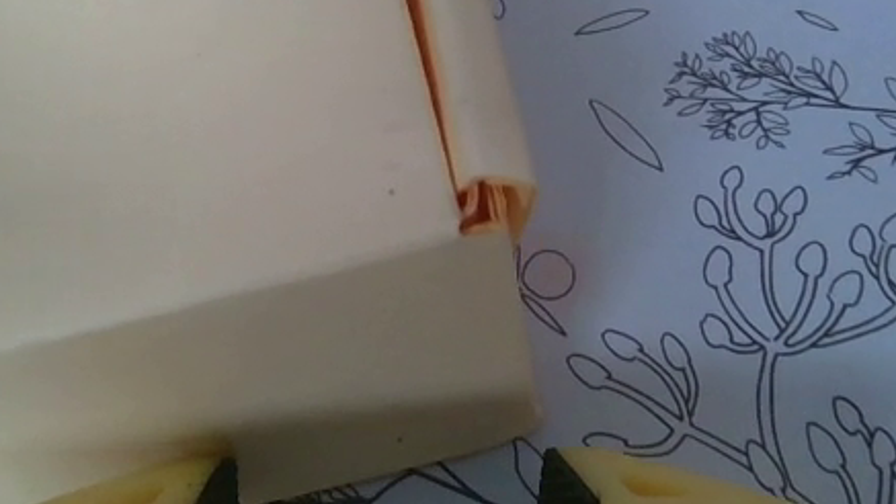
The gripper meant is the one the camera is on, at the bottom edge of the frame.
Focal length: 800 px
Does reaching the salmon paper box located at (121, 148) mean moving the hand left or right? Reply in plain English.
For alignment with the salmon paper box located at (121, 148), the direction of travel is left.
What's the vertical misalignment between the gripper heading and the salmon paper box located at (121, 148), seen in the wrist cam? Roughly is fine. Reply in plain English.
In the wrist camera image, the vertical offset of the salmon paper box located at (121, 148) from the gripper's pointing line is 42 millimetres up.
